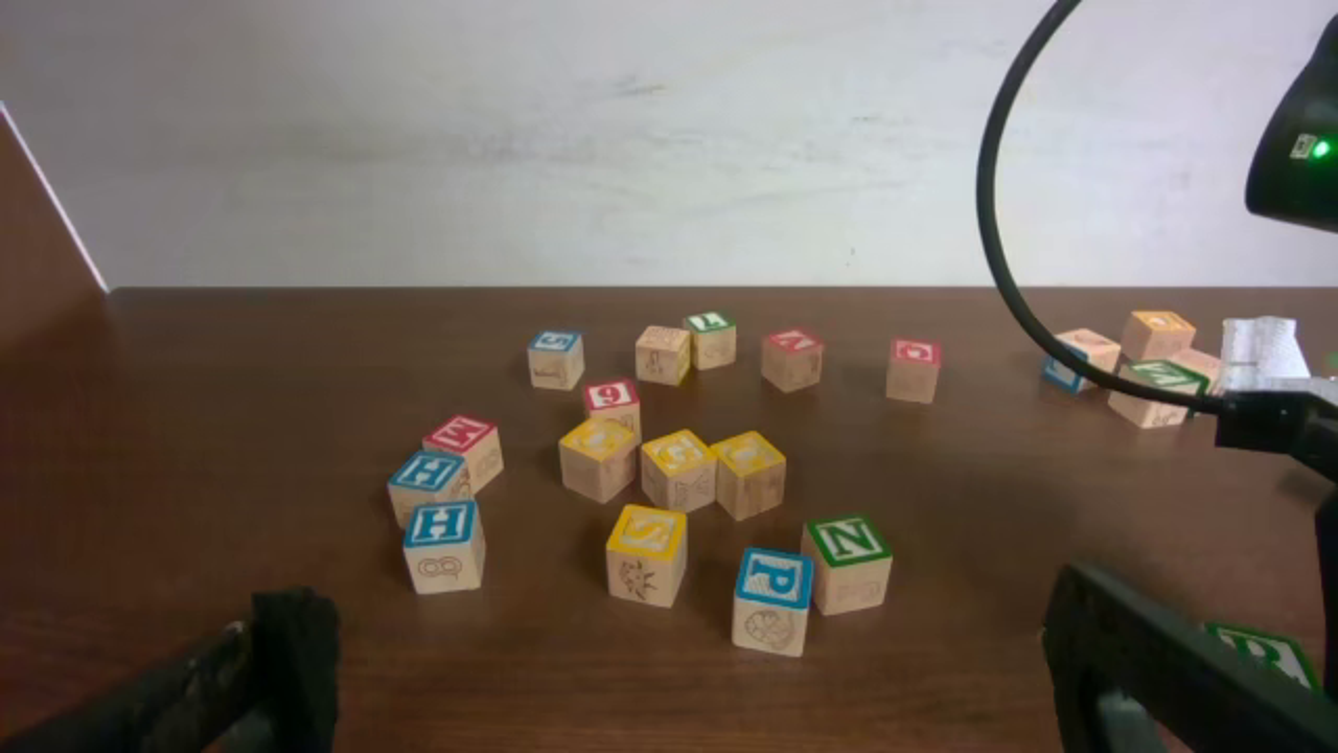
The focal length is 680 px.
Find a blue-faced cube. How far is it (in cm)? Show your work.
Location: (444, 534)
Edges: (439, 505), (448, 590)
Apparent size = sqrt((448 - 439)^2 + (590 - 505)^2) = 85 px
True size ≈ 3.9 cm
Depth = focal length * true size / apparent size = 680 * 3.9 / 85 = 31.2 cm
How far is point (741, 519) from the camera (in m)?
0.36
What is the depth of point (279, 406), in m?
0.46
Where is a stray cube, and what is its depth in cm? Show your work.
Location: (649, 540)
Edges: (638, 600), (653, 509)
Apparent size = sqrt((653 - 638)^2 + (600 - 509)^2) = 92 px
True size ≈ 4.1 cm
Depth = focal length * true size / apparent size = 680 * 4.1 / 92 = 30.3 cm
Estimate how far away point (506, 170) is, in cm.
58.1
